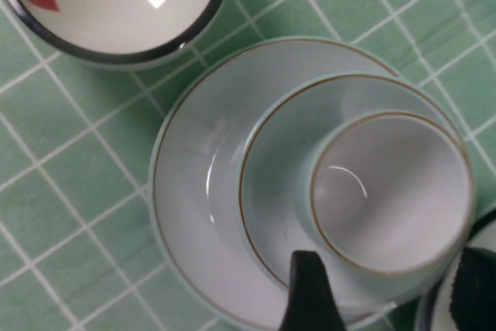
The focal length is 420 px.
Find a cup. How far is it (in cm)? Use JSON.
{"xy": [376, 153], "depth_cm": 19.3}
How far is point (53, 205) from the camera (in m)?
0.250
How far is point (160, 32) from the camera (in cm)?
21.1
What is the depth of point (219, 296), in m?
0.246
